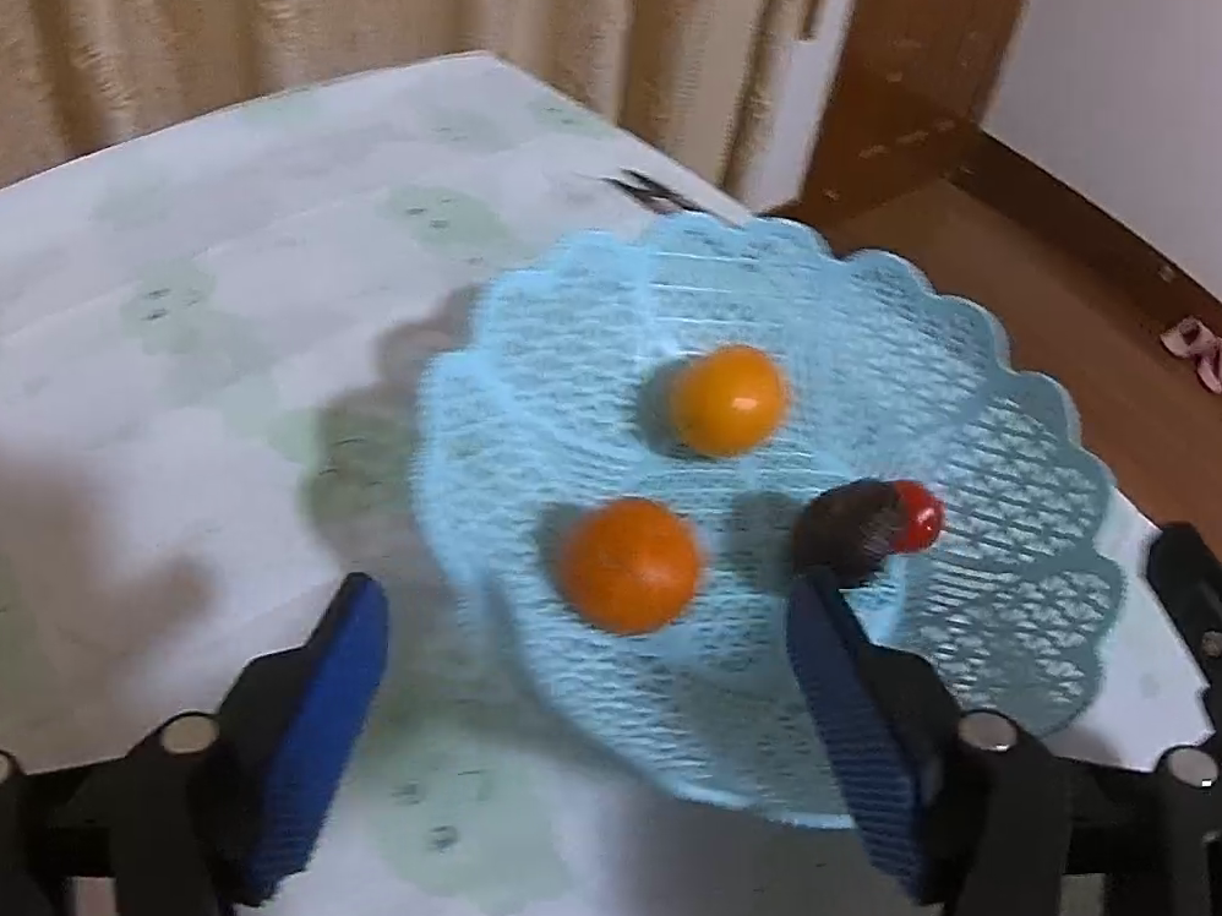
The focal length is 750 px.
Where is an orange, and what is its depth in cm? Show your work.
Position in the image: (632, 561)
Edges: (581, 615), (680, 516)
Size in the image = √((680 − 581)² + (615 − 516)²) = 140 px
Real size ≈ 3.8 cm
Depth = focal length × real size / size in the image = 750 × 3.8 / 140 = 20.4 cm
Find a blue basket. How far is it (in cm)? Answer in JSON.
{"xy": [544, 416], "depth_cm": 24.2}
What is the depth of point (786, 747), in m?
0.181
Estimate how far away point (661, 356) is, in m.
0.273
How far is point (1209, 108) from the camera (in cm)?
142.5
